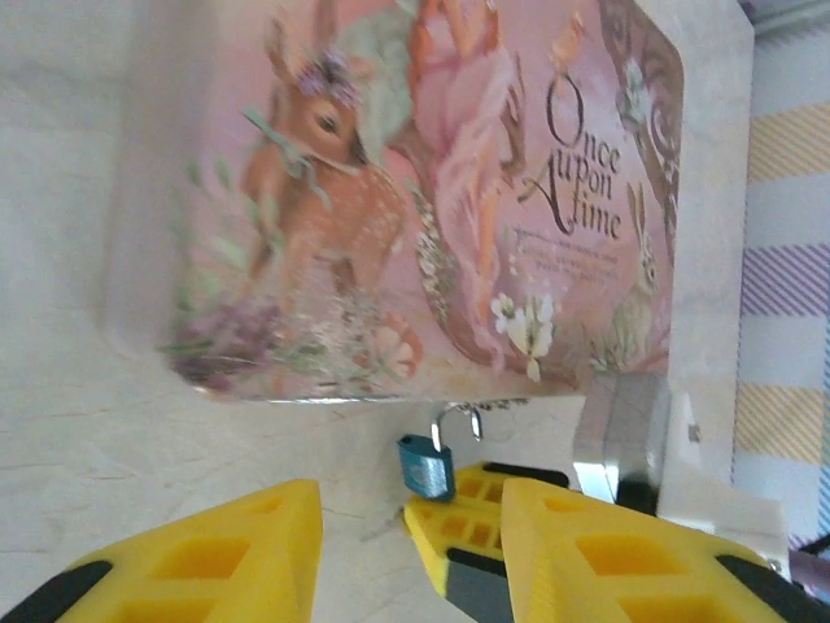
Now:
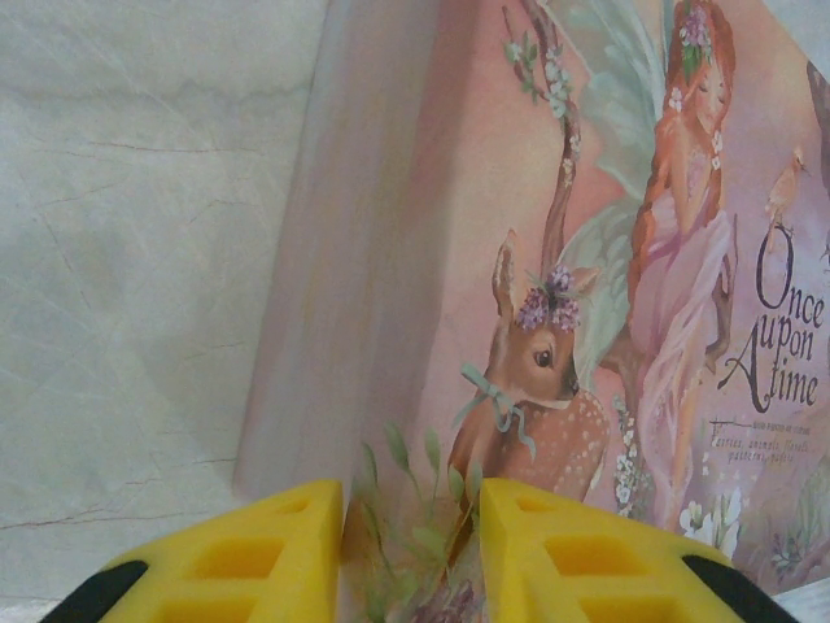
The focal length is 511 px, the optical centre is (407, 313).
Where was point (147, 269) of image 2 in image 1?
out of view
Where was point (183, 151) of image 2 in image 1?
[28, 126]
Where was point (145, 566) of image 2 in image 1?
on the gripper
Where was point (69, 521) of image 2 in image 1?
out of view
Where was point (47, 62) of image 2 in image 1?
out of view
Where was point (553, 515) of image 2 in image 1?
on the gripper
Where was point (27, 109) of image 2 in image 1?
out of view
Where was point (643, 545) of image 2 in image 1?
on the gripper
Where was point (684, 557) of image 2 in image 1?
on the gripper
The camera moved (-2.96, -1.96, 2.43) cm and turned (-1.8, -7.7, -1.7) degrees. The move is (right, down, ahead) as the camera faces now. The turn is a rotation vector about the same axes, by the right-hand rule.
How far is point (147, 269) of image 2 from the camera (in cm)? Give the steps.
In image 1: out of view, so can't triangulate
Depth by eye ~ 13.7 cm
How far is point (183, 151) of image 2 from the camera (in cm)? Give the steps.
In image 1: (28, 126)
Lens distortion: small
Without the rotation = (28, 126) rotated by (1.8, 7.7, 1.7) degrees = (127, 115)
Disparity in x = 127 - 183 = -56 px
Pixels from centre = 127 - 407 = -280 px
Depth = (focal length * move right - pixels from centre * move ahead) / disparity = (511 * (-2.96) - (-280) * 2.43) / (-56) = (-1512.56 - (-680.4)) / (-56) = -832.16 / (-56) = 14.9 cm
